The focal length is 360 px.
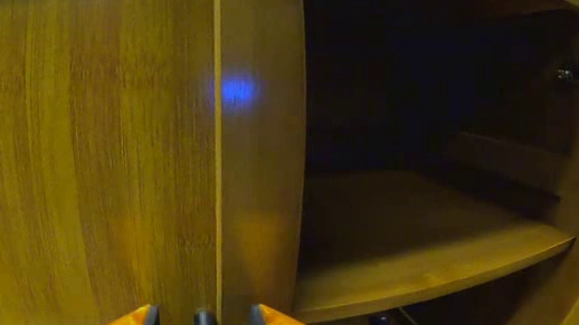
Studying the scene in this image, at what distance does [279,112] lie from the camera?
12.6cm

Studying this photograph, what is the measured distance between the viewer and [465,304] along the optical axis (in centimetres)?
38.0

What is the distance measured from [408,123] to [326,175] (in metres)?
0.13

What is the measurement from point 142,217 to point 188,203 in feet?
0.06

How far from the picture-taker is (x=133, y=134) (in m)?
0.11

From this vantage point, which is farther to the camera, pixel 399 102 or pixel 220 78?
pixel 399 102

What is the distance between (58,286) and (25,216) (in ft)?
0.13

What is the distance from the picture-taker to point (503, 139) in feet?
1.03

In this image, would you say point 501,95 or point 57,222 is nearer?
point 57,222

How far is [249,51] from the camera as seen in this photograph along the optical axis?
0.12 meters

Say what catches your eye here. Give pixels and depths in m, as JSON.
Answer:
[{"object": "wooden shelf", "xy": [419, 244], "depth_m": 0.244}]

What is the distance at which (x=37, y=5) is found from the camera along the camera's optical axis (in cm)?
9.0

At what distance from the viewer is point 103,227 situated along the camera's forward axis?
4.69 inches

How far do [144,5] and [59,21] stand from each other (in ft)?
0.10

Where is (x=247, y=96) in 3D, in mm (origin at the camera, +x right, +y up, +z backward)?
(-14, 26, -121)

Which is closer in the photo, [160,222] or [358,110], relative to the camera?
[160,222]

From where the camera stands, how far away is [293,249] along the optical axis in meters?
0.14

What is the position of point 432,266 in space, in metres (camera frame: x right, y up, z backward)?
(0.095, -0.075, -0.211)
